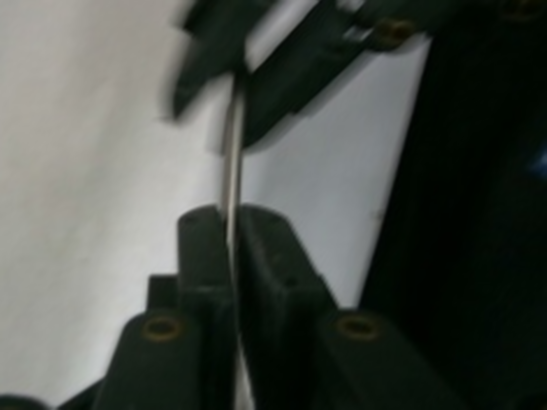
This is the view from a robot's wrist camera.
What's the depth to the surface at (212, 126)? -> roughly 18.3cm
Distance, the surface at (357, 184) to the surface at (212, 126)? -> roughly 5.9cm
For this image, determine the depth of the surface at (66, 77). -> roughly 17.0cm
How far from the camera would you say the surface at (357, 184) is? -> roughly 19.5cm
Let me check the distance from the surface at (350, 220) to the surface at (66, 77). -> roughly 11.6cm
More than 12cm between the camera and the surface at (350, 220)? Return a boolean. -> true
